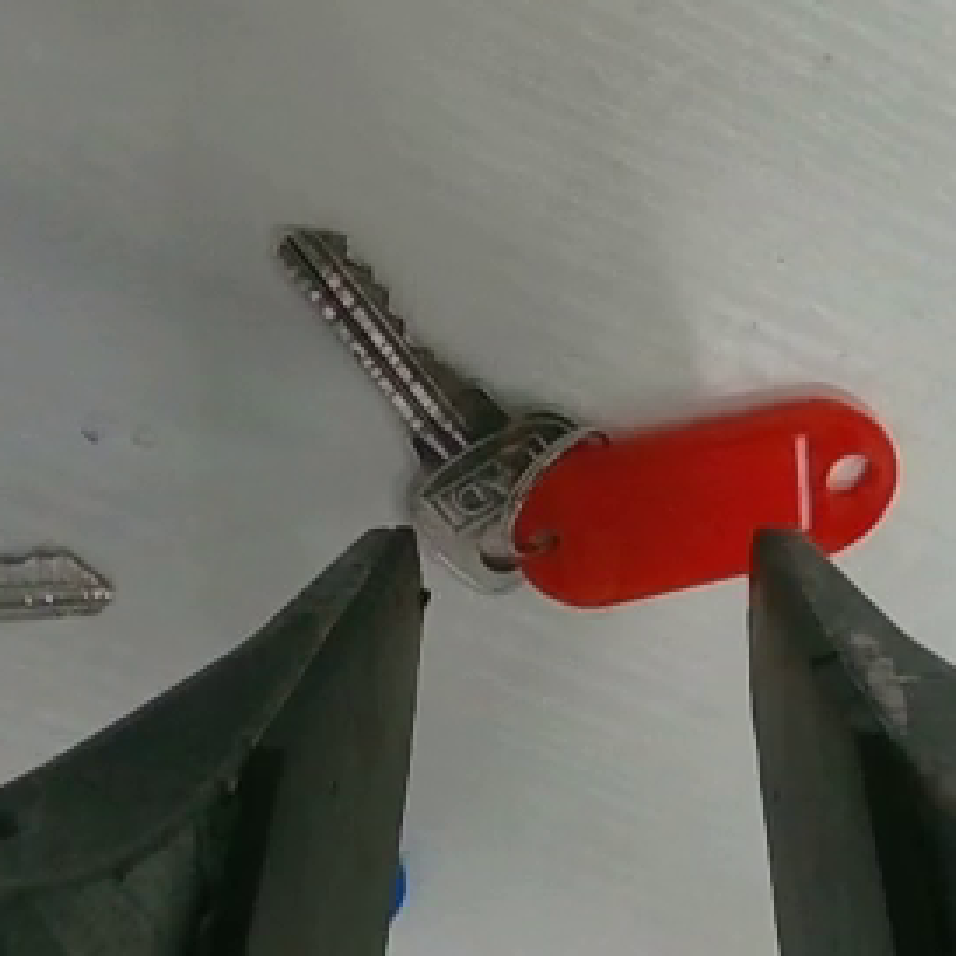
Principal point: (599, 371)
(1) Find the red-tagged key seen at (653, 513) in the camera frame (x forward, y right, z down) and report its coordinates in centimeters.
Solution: (16.6, 0.6, 1.7)
